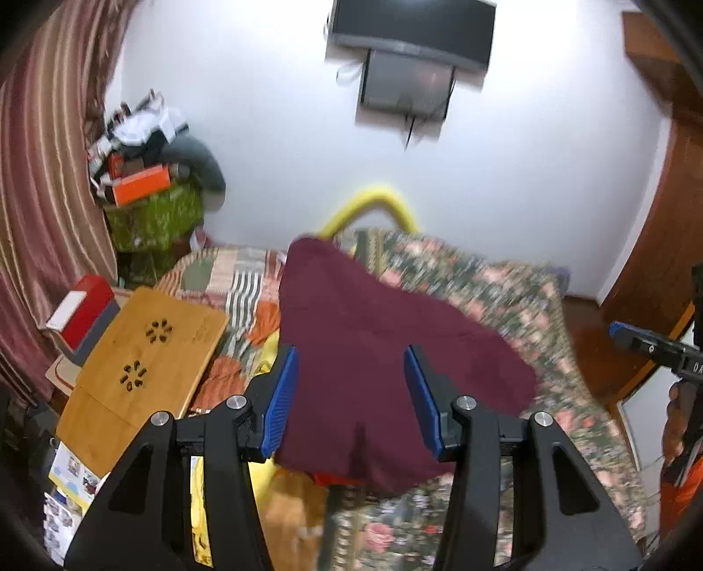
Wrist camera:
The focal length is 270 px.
Q1. does the spot at [294, 432] sit further than 28cm away from the lens
(yes/no)
A1. no

Q2. Depth comparison between the spot at [409, 329] and the spot at [147, 153]: which is farther?
A2. the spot at [147, 153]

Q3. So how far away from us is the spot at [197, 162] in this picture?
A3. 105.4cm

